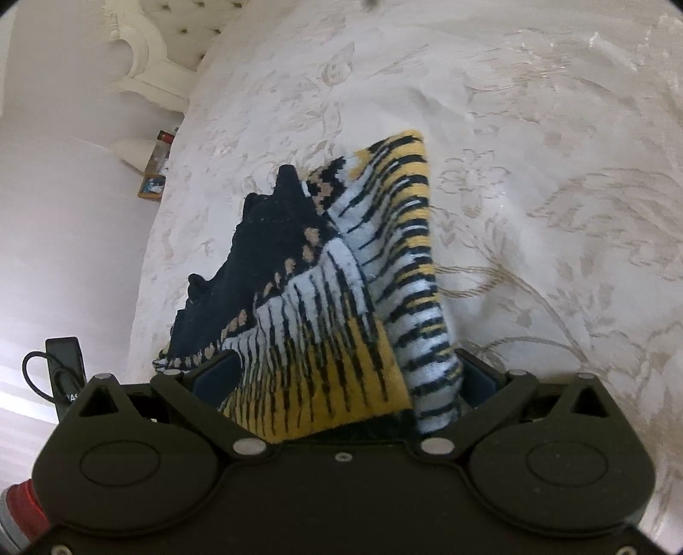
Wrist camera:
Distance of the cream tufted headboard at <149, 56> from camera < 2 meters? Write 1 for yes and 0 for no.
1
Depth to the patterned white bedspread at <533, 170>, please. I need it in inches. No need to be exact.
4 inches
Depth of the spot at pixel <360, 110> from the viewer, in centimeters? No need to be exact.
20 centimeters
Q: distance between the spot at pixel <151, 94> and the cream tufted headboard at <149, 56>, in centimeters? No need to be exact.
20 centimeters
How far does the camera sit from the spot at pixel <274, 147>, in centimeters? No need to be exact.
31 centimeters
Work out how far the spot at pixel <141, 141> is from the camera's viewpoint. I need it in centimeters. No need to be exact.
122 centimeters
